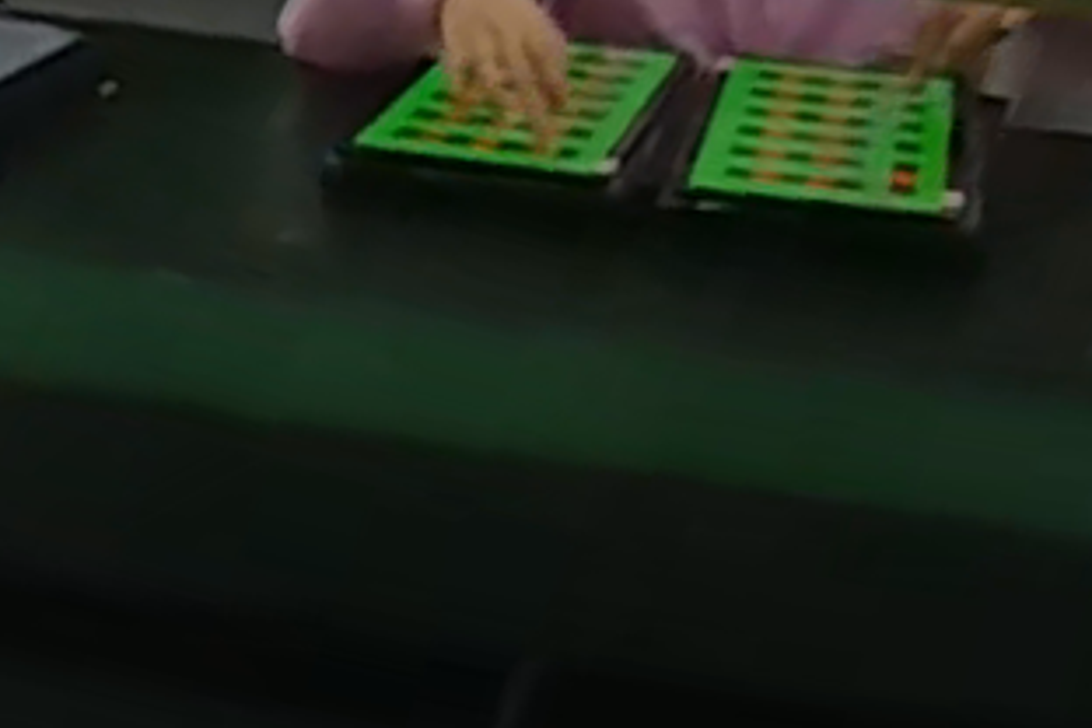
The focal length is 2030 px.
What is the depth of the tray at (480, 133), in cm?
121.9
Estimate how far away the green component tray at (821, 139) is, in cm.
119.4
